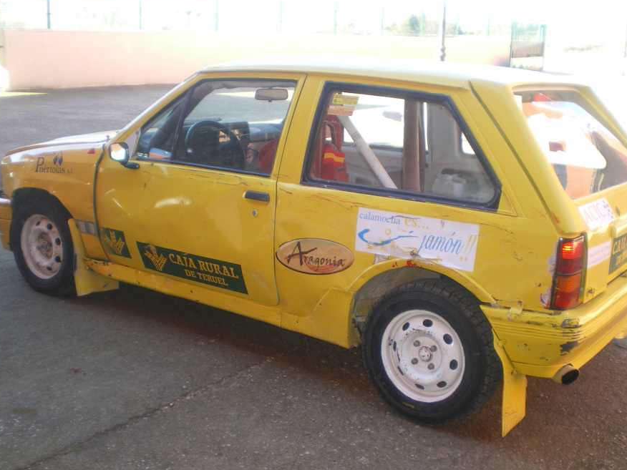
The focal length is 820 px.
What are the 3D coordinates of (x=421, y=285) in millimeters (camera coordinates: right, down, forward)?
(492, 232, 3744)

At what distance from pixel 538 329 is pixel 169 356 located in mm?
2121

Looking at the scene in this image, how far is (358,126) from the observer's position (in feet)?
14.1

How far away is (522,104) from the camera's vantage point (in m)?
3.72

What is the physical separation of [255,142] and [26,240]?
1950 mm

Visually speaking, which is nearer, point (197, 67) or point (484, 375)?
point (484, 375)

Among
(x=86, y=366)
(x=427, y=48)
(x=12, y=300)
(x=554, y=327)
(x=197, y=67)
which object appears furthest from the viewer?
(x=427, y=48)

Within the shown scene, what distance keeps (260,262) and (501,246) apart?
1323 mm

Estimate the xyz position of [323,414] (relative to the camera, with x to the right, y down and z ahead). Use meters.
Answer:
(0.05, 0.86, 3.96)

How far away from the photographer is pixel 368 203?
384 centimetres

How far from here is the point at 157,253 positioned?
4739mm

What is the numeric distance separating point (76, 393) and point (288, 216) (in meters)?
1.37

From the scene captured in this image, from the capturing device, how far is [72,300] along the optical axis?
546 centimetres

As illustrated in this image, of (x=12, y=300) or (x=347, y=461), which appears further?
(x=12, y=300)

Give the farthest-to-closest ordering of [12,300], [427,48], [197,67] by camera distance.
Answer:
[427,48] > [197,67] > [12,300]

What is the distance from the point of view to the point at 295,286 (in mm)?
4165

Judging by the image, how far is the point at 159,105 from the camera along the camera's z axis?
478cm

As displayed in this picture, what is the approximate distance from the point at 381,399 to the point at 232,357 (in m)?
0.94

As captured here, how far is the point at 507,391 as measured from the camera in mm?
3617

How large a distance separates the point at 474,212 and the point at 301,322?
115cm

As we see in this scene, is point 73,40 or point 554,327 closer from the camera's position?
point 554,327

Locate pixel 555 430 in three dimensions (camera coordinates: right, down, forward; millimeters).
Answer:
(1144, 923, 3863)

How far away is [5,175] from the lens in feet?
18.3
